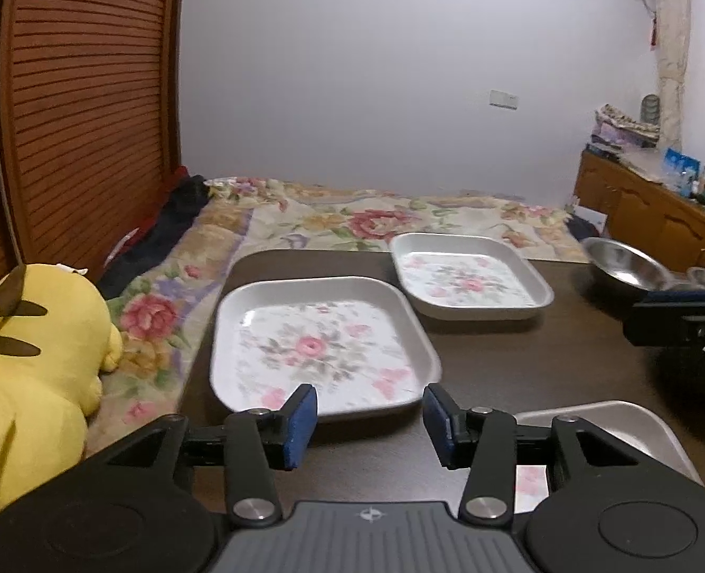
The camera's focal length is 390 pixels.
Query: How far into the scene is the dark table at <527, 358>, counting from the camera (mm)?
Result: 287 mm
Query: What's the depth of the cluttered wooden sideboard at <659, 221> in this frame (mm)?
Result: 1365 mm
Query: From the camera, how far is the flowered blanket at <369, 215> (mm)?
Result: 1239 mm
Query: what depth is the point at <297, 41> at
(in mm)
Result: 1710 mm
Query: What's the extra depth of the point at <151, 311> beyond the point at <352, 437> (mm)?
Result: 425 mm
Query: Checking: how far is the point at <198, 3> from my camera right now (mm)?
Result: 1553 mm
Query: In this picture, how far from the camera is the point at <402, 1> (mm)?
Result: 1608 mm
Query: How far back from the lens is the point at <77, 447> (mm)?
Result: 394 mm
